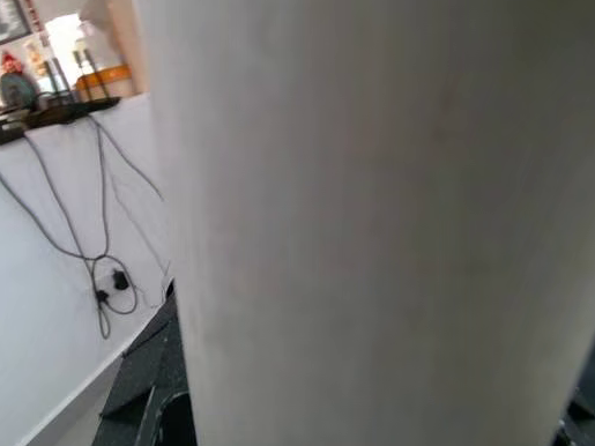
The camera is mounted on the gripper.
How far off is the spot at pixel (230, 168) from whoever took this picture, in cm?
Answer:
About 4.6 centimeters.
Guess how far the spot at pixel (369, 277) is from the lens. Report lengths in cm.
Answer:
About 4.8 centimeters.
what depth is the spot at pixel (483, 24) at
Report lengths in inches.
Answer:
About 1.6 inches.
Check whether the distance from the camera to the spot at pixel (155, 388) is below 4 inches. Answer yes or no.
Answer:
Yes.
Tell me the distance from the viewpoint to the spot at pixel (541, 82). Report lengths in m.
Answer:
About 0.042 meters.
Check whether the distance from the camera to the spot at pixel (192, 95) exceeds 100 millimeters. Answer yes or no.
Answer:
No.
